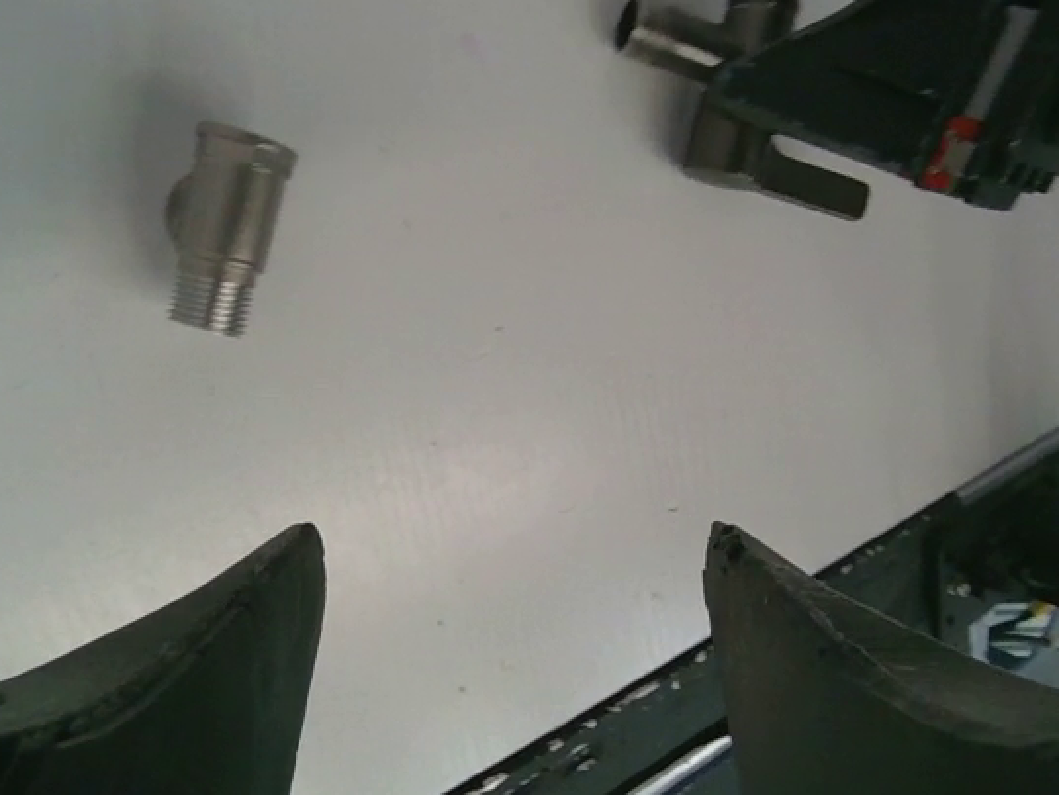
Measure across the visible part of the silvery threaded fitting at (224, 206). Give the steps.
Physical size ≈ 5.0 cm
Opposite edges: (192, 324), (246, 131)
Size in pixels = √((246 − 192)² + (324 − 131)²) = 200 px
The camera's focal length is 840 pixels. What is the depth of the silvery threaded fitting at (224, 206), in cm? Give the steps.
Distance from the camera = focal length × physical size / size in pixels = 840 × 5.0 / 200 = 21.0 cm
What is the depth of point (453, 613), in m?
0.306
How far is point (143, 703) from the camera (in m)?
0.078
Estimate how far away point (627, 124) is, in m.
0.303
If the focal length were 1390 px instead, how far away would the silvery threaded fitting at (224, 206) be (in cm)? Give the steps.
Distance from the camera = focal length × physical size / size in pixels = 1390 × 5.0 / 200 = 34.8 cm
